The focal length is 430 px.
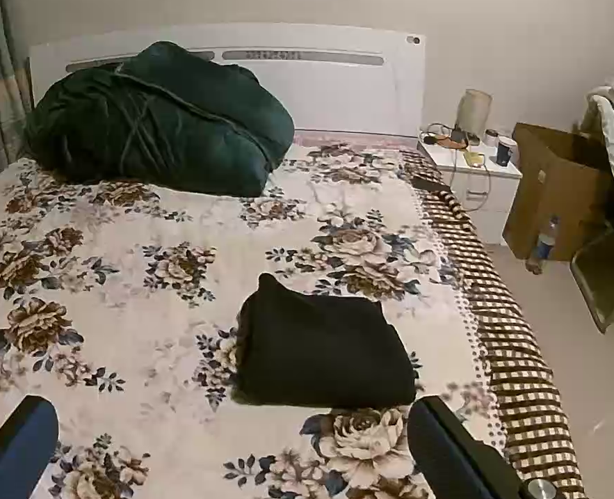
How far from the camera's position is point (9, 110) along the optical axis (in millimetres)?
1403

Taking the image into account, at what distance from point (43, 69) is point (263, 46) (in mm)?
958

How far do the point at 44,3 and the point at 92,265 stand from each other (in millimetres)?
1325

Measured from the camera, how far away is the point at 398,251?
1066 mm

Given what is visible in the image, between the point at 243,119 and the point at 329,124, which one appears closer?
the point at 243,119

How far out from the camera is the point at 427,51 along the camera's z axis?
165.5cm

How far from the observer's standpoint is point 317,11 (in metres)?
1.535

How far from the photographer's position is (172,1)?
1448mm

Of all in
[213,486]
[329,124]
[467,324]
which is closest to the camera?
[213,486]

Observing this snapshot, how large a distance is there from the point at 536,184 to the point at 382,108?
0.780 meters

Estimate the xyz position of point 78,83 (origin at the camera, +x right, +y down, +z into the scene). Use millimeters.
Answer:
(-781, -607, 1271)

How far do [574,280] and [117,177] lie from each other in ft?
6.774

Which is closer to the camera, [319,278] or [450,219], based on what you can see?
[319,278]

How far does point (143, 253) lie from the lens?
96.8 cm

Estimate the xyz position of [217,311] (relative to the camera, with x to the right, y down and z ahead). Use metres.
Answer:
(-0.180, 0.126, 0.847)

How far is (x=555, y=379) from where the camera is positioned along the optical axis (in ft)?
4.449

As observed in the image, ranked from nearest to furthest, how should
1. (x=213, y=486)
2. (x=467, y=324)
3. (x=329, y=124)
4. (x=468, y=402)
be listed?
(x=213, y=486) < (x=468, y=402) < (x=467, y=324) < (x=329, y=124)

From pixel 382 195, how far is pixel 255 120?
1.556 feet

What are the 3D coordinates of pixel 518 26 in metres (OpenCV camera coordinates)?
(1.015, -1.012, 1.594)

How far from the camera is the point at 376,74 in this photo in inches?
65.40

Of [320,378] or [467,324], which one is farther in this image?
[467,324]

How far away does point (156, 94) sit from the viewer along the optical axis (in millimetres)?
1227

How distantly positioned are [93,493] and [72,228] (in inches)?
29.14
